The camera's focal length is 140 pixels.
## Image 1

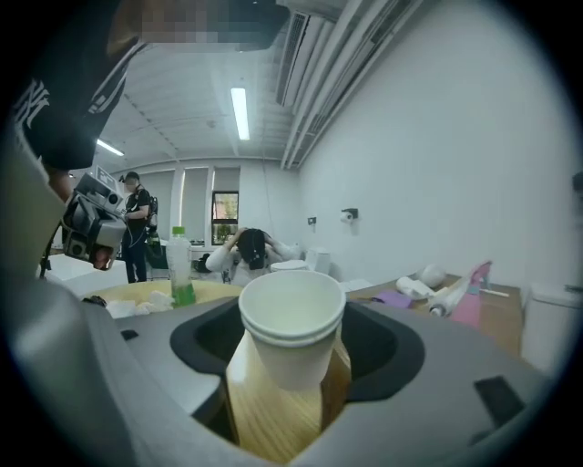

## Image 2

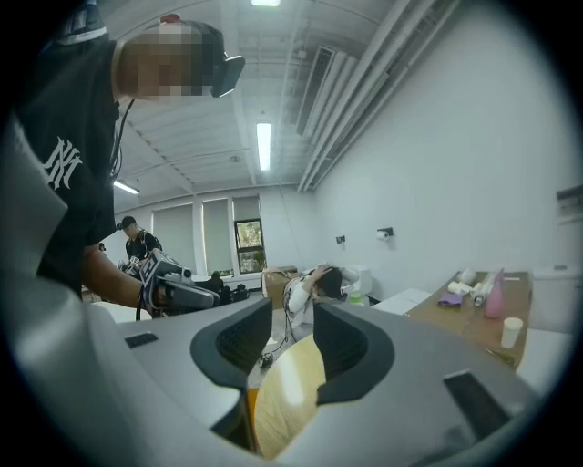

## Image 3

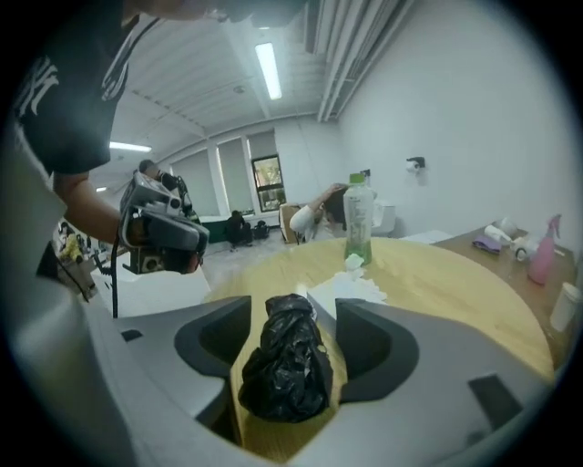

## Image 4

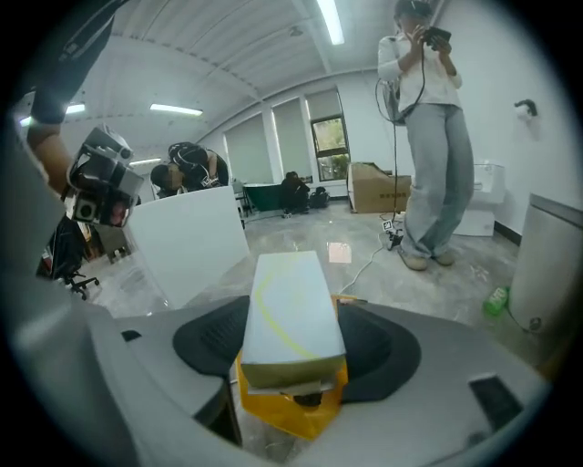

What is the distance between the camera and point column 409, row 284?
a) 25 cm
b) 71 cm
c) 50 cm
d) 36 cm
c

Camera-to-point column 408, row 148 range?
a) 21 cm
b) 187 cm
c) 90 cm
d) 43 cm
b

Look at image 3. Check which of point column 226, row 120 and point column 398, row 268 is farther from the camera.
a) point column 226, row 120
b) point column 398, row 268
a

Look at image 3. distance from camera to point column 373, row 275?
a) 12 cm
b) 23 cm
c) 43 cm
b

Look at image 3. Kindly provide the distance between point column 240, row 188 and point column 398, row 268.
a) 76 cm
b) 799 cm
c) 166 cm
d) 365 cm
d

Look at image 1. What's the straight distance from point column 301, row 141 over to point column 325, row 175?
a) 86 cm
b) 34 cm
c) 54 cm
a

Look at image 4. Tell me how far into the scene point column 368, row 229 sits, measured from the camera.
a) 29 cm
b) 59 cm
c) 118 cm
c

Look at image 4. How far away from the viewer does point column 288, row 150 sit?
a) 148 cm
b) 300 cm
b

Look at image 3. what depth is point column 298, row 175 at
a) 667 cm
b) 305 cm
b

